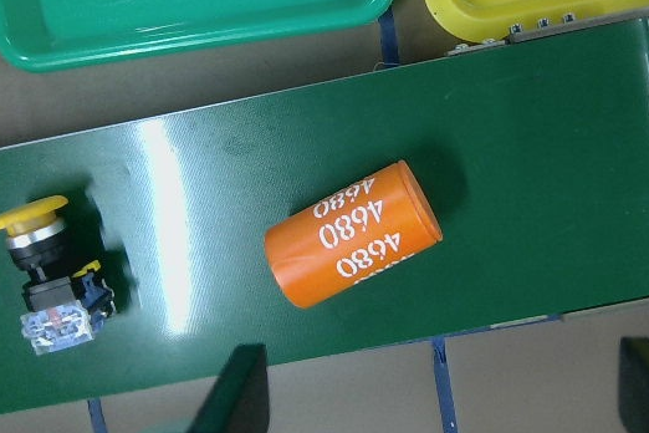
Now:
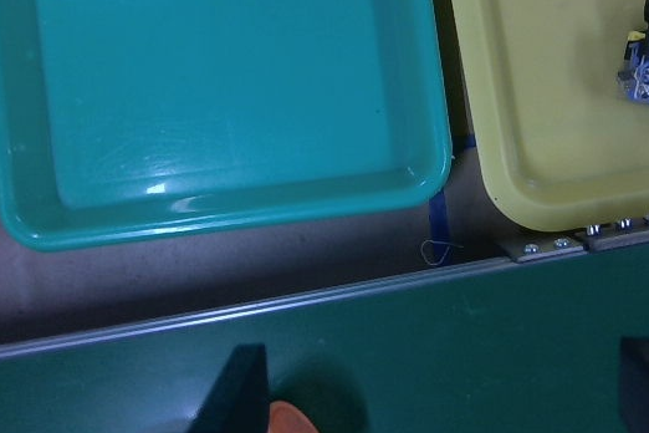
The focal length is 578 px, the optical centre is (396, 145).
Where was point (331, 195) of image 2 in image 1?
[289, 16]
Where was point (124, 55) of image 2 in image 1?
out of view
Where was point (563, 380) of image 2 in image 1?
[487, 152]
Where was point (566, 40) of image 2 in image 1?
out of view
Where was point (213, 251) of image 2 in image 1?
[188, 76]
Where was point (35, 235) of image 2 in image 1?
[24, 58]
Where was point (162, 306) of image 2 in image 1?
hidden
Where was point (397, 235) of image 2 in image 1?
[352, 58]
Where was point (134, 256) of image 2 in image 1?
[118, 82]
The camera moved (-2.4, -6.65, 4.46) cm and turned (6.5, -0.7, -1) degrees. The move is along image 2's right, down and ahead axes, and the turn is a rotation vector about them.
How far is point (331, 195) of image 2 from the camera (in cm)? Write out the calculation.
Match in image 1: (289, 16)
Lens distortion: small
Without the rotation = (289, 16) rotated by (-6.5, 0.7, 1) degrees = (300, 82)
Disparity in y = 82 − 195 = -113 px
Pixels from centre = 82 − 145 = -63 px
Depth = (focal length × move down − pixels from centre × move ahead) ÷ disparity = (578 × (-6.65) − (-63) × 4.46) ÷ (-113) = (-3843.7 − (-280.98)) ÷ (-113) = -3562.72 ÷ (-113) = 31.5 cm
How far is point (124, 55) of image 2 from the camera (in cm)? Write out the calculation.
Match in image 1: out of view, so can't triangulate
Depth ≈ 33.8 cm
